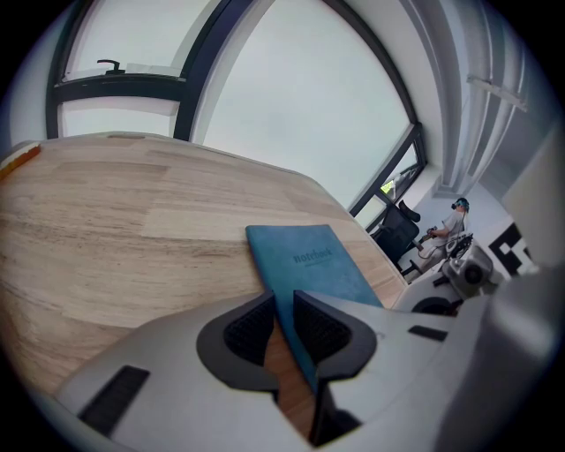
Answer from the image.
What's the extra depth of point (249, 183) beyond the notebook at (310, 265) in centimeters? 11cm
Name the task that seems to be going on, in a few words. Picking up a notebook from the table
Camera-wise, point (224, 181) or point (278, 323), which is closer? point (278, 323)
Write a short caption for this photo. Gripper reaching for a teal notebook
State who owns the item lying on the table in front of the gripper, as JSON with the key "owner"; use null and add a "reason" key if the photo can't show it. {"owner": null, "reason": "The photo doesn't show who owns it."}
